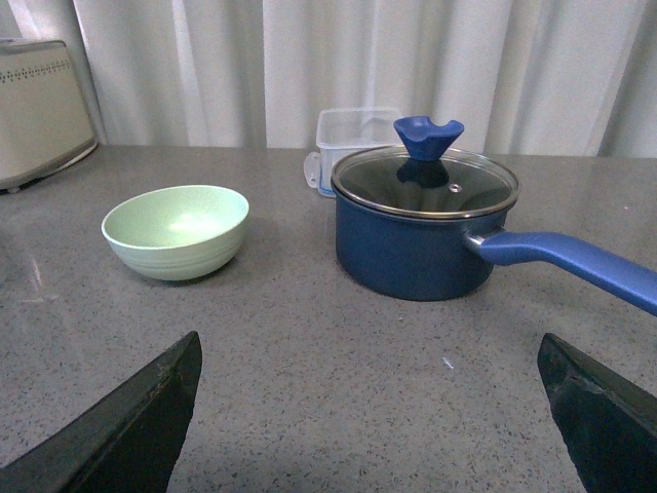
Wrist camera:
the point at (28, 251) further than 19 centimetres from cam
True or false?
True.
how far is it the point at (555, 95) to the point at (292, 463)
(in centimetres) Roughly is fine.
71 centimetres.
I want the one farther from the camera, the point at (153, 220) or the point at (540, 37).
The point at (540, 37).
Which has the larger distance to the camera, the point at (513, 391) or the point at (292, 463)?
The point at (513, 391).
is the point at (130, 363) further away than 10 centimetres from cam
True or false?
True.
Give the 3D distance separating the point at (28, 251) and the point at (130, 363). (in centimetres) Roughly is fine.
25 centimetres.
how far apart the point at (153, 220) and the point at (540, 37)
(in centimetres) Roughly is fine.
64 centimetres.
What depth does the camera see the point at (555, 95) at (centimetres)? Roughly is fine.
67 centimetres.
